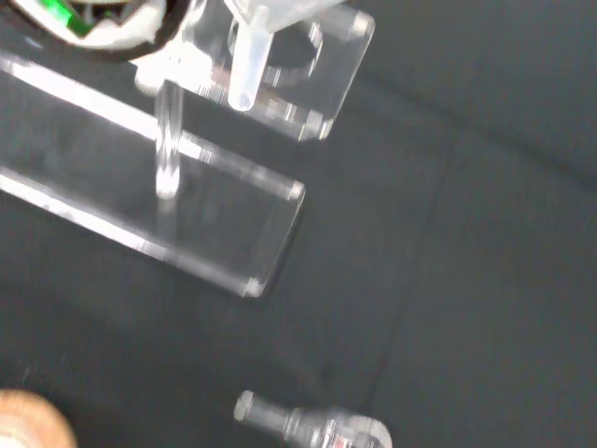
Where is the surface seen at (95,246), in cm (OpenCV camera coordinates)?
(-14.8, 1.6, 41.3)

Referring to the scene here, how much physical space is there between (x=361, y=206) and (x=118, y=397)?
0.780ft

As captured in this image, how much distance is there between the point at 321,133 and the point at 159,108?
0.130 metres

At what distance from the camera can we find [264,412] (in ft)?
1.274

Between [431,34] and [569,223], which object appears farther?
[431,34]

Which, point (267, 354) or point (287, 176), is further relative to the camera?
point (287, 176)

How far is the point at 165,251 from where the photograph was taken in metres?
0.422

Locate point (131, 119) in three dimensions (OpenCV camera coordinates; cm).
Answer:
(-13.8, -8.6, 46.6)

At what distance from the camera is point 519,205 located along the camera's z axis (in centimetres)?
51.9

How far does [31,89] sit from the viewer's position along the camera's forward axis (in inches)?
17.97

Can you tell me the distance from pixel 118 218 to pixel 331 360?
0.189m

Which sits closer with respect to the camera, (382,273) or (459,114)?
(382,273)

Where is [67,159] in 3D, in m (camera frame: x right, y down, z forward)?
(-0.178, -0.050, 0.437)

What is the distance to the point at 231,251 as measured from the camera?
434 millimetres

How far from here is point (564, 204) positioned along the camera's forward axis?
1.744ft

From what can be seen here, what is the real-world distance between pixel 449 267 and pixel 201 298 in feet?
0.670

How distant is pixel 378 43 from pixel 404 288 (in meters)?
0.259

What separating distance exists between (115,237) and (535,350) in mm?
337

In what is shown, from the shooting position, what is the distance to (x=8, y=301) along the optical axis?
0.383m

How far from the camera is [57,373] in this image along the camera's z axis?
0.371 meters

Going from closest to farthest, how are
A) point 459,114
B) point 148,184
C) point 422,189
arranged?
point 148,184 < point 422,189 < point 459,114

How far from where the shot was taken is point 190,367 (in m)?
0.391

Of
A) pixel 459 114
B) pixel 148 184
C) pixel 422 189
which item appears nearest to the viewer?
pixel 148 184
